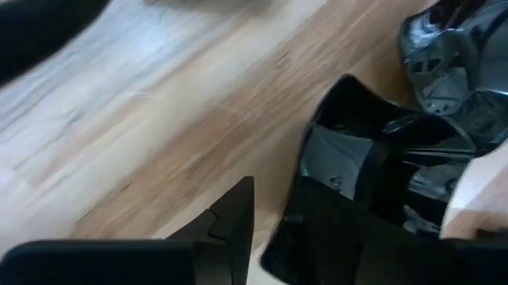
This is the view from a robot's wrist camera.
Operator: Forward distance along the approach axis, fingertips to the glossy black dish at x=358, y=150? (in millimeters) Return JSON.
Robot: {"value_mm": 8}
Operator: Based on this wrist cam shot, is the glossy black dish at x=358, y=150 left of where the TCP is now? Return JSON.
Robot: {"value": false}
